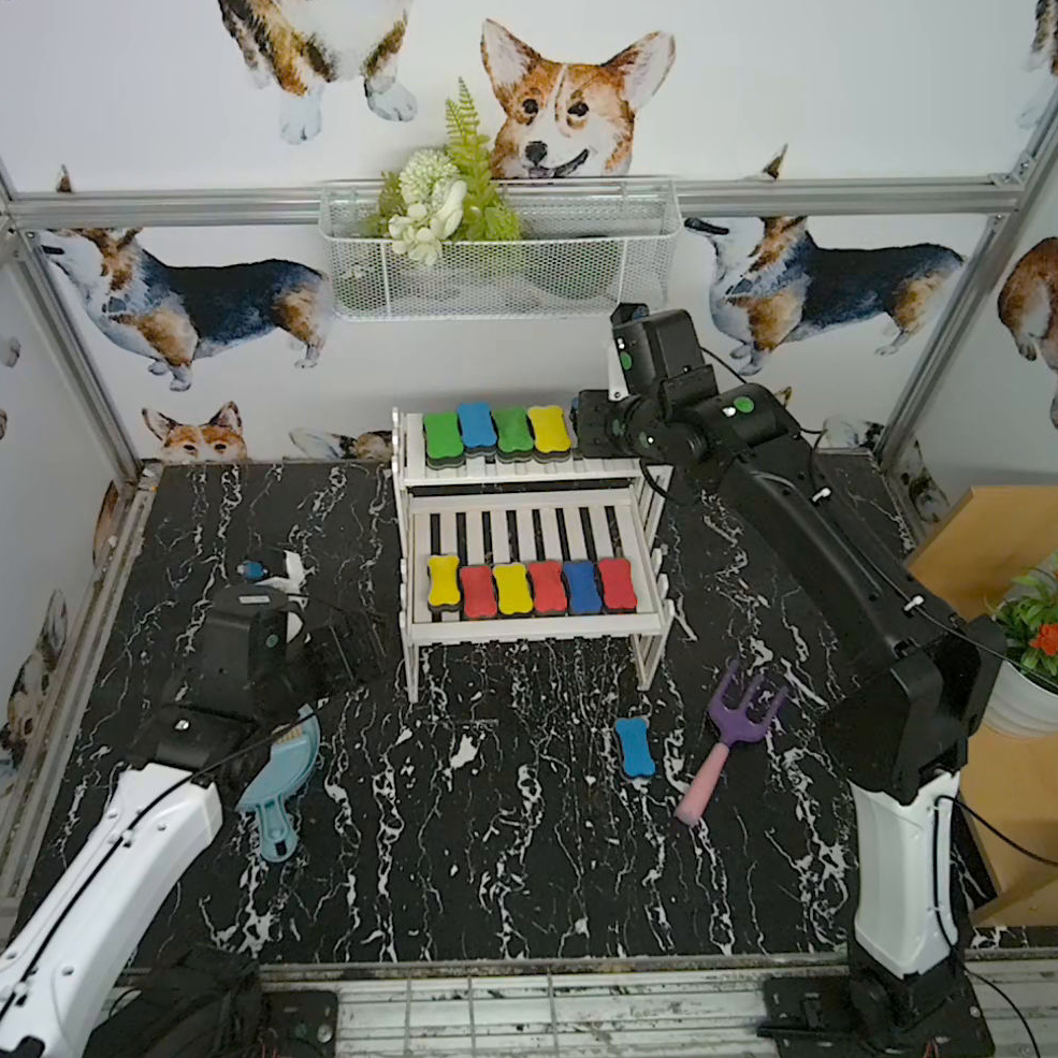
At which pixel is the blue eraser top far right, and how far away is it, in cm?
(637, 759), 91.8 cm
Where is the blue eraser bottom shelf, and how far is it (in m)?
(583, 596), 0.896 m
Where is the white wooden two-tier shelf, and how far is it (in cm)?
(505, 536), 97.8 cm
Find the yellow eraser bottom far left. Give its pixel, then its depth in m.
(443, 569), 0.932 m
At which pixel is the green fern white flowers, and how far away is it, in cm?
(431, 193), 81.4 cm
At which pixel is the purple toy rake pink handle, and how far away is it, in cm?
(749, 719), 95.9 cm
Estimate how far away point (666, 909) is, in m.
0.825
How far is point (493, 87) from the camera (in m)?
0.873
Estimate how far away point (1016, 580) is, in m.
0.781
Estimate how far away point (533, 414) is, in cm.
87.2
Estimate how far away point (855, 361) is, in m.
1.148
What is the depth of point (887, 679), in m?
0.508
